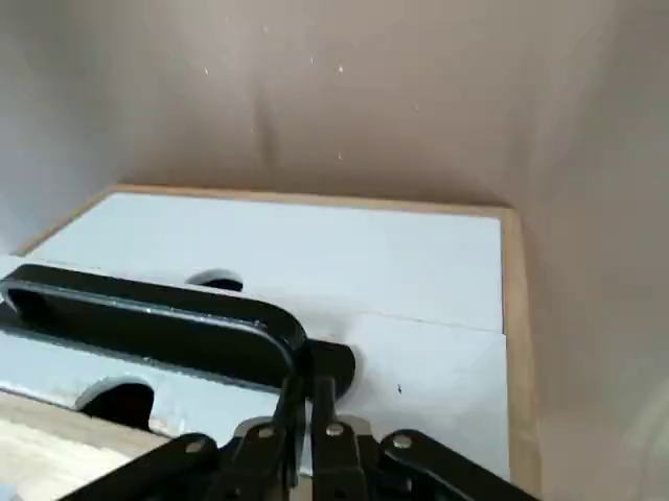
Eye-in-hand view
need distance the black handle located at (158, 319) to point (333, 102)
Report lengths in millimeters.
170
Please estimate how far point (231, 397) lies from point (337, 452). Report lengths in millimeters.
88
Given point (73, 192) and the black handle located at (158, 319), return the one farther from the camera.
point (73, 192)
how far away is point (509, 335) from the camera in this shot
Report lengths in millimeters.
187
